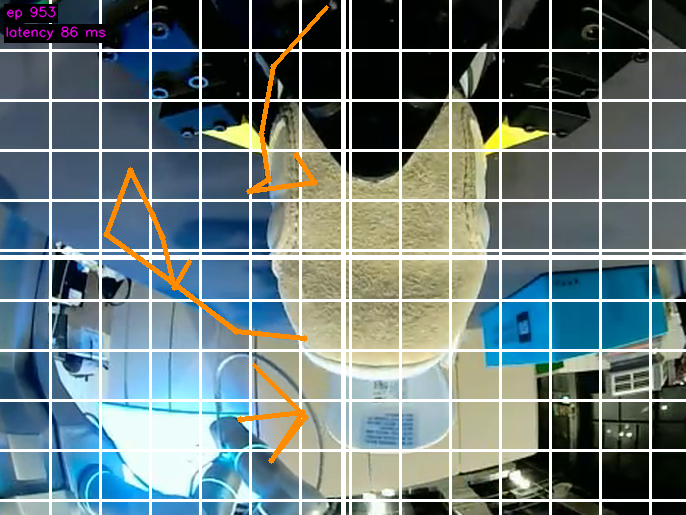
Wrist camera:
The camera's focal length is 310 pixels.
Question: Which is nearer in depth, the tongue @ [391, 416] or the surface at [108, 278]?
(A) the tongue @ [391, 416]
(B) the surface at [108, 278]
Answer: A

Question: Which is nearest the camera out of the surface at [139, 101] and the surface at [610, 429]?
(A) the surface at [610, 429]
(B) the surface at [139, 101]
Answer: B

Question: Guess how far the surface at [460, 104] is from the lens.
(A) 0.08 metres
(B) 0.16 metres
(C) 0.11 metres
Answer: A

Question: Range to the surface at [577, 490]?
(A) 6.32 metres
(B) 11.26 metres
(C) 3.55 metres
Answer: C

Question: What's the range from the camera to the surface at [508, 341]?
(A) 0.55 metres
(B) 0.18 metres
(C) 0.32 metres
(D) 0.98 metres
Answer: A

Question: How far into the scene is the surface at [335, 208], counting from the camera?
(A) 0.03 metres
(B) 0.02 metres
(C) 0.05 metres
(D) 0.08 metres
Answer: D

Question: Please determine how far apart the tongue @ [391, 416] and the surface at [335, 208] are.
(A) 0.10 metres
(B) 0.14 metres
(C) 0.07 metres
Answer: B

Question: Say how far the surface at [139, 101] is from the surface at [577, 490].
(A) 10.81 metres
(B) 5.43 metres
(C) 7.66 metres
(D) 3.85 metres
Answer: C

